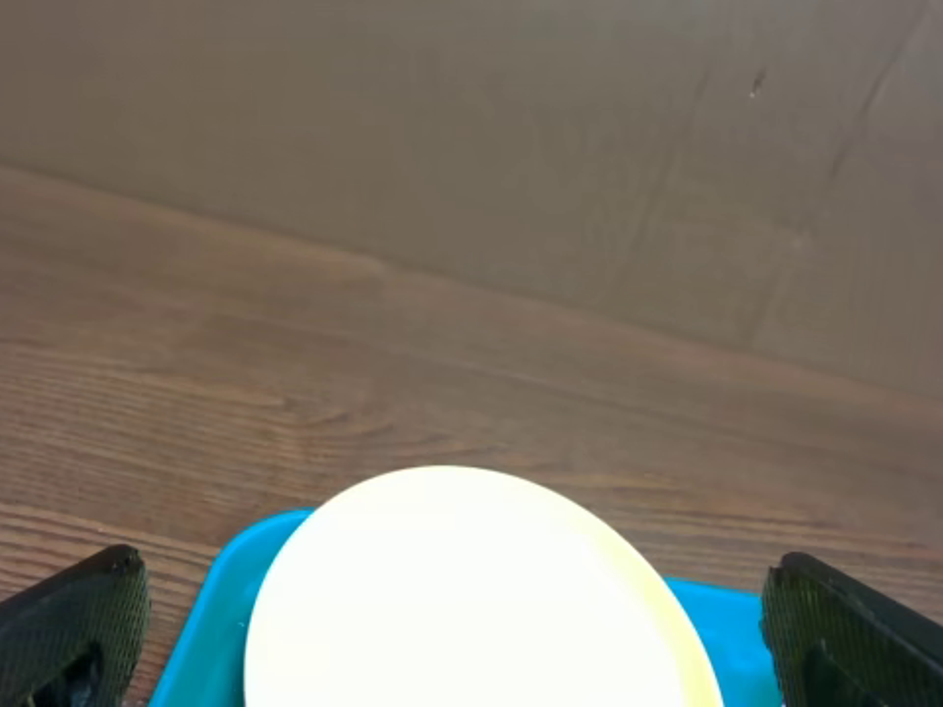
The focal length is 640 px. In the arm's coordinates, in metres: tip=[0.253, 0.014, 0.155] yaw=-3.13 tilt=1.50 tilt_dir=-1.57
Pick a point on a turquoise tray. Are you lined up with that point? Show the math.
Turquoise tray: pixel (209, 645)
Spot straight below the gripper: below the picture
Error right in the picture ≈ -0.056 m
Error up in the picture ≈ 0.090 m
Picture right, in the arm's axes = (cos(yaw), sin(yaw)) = (cos(-3.13), sin(-3.13)) = (-1.000, -0.012)
Picture up, in the arm's axes = (-sin(yaw), cos(yaw)) = (0.012, -1.000)
Move = error right × picture right + error up × picture up = -0.056 × (-1.000, -0.012) + 0.090 × (0.012, -1.000) = (0.057, -0.089) m
Goal = tip + move = (0.253, 0.014) + (0.057, -0.089) = (0.310, -0.075) m
Length of the move = √(0.057² + (-0.089)²) = 0.106 m
Lined up (within 0.02 m)? 0.106 ≥ 0.02, so no
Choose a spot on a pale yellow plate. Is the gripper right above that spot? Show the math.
Pale yellow plate: pixel (458, 592)
Spot straight below the gripper: below the picture
Error right in the picture ≈ 0.042 m
Error up in the picture ≈ 0.132 m
Picture right, in the arm's axes = (cos(yaw), sin(yaw)) = (cos(-3.13), sin(-3.13)) = (-1.000, -0.012)
Picture up, in the arm's axes = (-sin(yaw), cos(yaw)) = (0.012, -1.000)
Move = error right × picture right + error up × picture up = 0.042 × (-1.000, -0.012) + 0.132 × (0.012, -1.000) = (-0.040, -0.133) m
Goal = tip + move = (0.253, 0.014) + (-0.040, -0.133) = (0.213, -0.119) m
Length of the move = √((-0.040)² + (-0.133)²) = 0.139 m
Lined up (within 0.02 m)? 0.139 ≥ 0.02, so no
